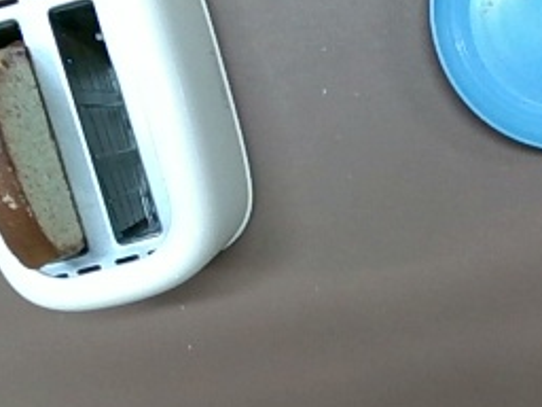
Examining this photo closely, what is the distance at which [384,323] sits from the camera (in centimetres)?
60.7

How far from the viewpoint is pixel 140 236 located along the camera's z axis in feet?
1.516

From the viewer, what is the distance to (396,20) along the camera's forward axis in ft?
1.896

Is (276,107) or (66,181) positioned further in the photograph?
(276,107)

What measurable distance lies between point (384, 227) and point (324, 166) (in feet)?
0.205

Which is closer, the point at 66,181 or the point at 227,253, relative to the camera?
the point at 66,181

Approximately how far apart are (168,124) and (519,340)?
321mm

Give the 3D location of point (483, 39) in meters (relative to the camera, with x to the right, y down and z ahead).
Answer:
(0.149, -0.115, 0.566)

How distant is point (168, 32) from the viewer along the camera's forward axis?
447mm

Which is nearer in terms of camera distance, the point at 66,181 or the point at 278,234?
the point at 66,181

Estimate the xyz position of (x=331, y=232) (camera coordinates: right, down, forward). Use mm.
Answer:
(45, 21, 602)

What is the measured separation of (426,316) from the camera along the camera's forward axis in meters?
0.603

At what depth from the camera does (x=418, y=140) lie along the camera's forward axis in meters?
0.587

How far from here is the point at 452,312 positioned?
601mm

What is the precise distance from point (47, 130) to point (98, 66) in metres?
0.062

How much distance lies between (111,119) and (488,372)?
0.331m

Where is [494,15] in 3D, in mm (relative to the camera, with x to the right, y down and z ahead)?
(156, -131, 564)

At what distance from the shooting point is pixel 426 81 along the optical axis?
0.581 meters

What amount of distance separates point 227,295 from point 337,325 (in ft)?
0.279

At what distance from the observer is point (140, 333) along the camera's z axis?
626 millimetres

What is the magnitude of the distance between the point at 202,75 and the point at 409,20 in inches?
6.57
